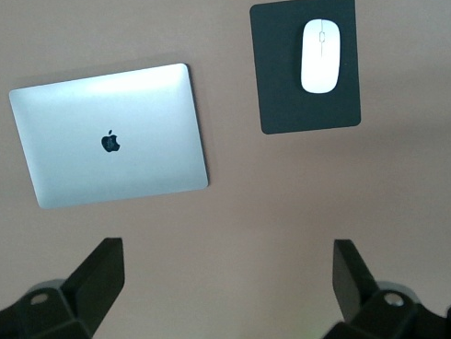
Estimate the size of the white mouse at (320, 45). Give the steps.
Physical span: about 11.2 cm
Edges: (319, 93), (322, 20)
Apparent span = sqrt((322 - 319)^2 + (93 - 20)^2) = 73 px
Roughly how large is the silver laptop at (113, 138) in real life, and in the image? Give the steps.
Physical span: about 30.5 cm
Edges: (24, 152), (197, 125)
Apparent span = sqrt((197 - 24)^2 + (152 - 125)^2) = 175 px
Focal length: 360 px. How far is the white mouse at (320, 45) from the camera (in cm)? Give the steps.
Distance = focal length * physical span / apparent span = 360 * 11.2 / 73 = 55.2 cm
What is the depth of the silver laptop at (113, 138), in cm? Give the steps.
Distance = focal length * physical span / apparent span = 360 * 30.5 / 175 = 62.7 cm
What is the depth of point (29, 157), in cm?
60.7
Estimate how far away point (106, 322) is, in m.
0.670
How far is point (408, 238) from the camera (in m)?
0.623
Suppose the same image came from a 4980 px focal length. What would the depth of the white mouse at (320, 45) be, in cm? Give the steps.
Distance = focal length * physical span / apparent span = 4980 * 11.2 / 73 = 764.1 cm
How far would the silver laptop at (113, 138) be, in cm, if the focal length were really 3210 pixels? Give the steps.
Distance = focal length * physical span / apparent span = 3210 * 30.5 / 175 = 559.5 cm
